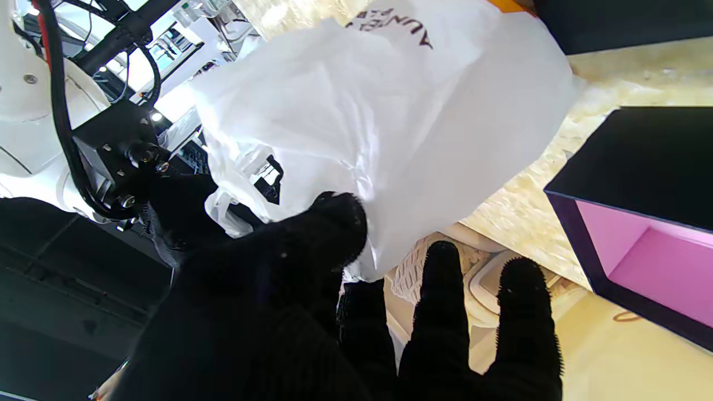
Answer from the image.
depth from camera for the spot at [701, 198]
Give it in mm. about 130 mm
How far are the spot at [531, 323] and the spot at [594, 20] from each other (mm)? about 146 mm
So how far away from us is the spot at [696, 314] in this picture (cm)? about 19.8 cm
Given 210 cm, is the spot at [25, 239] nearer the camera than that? no
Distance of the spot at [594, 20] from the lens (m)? about 0.145 m
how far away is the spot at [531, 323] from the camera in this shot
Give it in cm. about 11.5 cm
